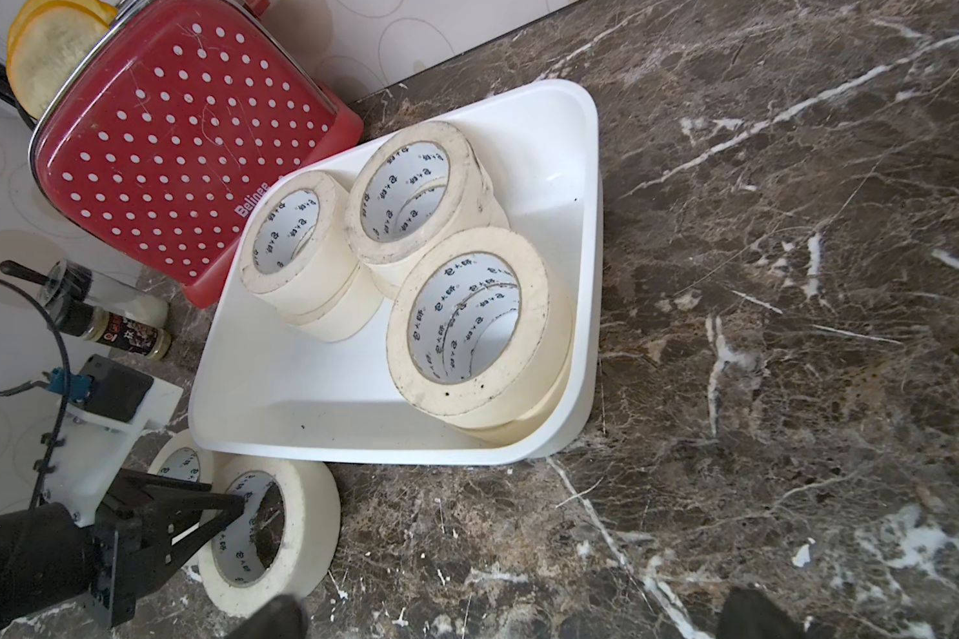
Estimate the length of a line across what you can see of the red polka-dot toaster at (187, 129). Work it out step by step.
Real span: about 24.4 cm
Edge pixels: (94, 235), (270, 36)
Span in pixels = sqrt((270 - 94)^2 + (235 - 36)^2) = 266 px
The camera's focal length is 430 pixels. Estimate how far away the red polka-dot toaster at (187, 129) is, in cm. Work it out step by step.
Distance from the camera = focal length * real span / span in pixels = 430 * 24.4 / 266 = 39.4 cm
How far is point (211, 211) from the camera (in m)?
0.45
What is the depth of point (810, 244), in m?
0.26
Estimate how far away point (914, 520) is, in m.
0.20
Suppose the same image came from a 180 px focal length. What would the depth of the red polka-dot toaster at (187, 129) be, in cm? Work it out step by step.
Distance from the camera = focal length * real span / span in pixels = 180 * 24.4 / 266 = 16.5 cm
